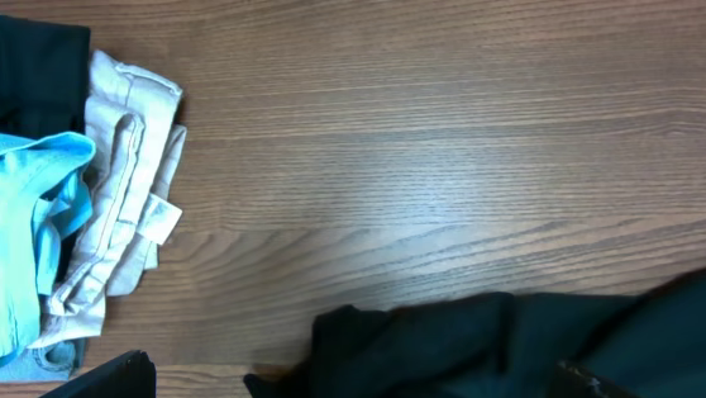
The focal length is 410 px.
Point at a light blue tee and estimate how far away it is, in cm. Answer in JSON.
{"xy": [18, 197], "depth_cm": 25.3}
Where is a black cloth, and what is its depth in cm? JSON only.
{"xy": [420, 380], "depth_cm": 37.1}
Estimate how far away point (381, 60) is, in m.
0.396
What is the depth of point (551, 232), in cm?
38.7
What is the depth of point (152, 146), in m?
0.349
